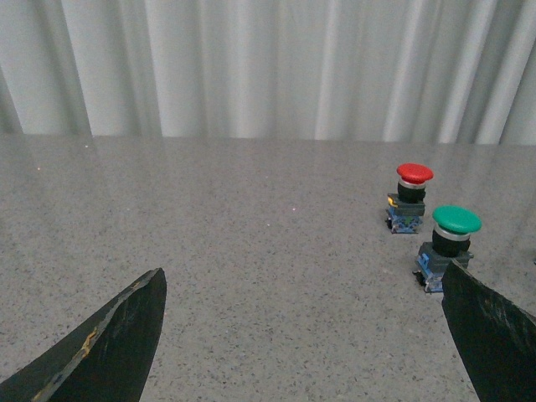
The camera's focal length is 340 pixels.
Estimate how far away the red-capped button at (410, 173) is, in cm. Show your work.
Actual size ≈ 3.6 cm
Edges: (398, 173), (433, 173)
Size in the image = 433 - 398 = 35 px
Depth = focal length * actual size / size in the image = 340 * 3.6 / 35 = 35.0 cm
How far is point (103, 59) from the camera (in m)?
0.633
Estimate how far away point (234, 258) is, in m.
0.347
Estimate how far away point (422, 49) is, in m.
0.608
